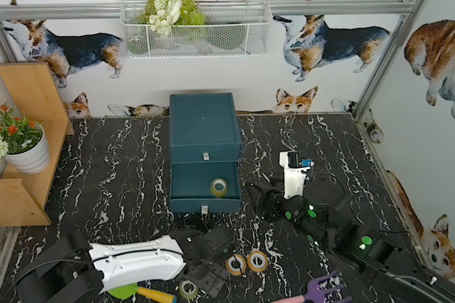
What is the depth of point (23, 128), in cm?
91.6
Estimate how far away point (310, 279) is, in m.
0.861
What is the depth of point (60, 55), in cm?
106.9
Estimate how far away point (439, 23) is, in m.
0.896
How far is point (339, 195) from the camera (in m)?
0.543
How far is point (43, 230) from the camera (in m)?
0.957
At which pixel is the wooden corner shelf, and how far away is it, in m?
(18, 198), 0.839 m
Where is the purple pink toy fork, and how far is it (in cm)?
(317, 295), 83.9 cm
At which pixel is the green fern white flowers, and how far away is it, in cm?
(168, 7), 80.4 cm
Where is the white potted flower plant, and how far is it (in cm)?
(5, 137), 88.9 cm
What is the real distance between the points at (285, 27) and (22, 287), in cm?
94.9
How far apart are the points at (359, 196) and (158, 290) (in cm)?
65.8
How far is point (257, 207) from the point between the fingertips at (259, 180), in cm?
9.2
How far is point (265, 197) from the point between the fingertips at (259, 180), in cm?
9.6
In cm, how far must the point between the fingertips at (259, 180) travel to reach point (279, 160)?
9.8
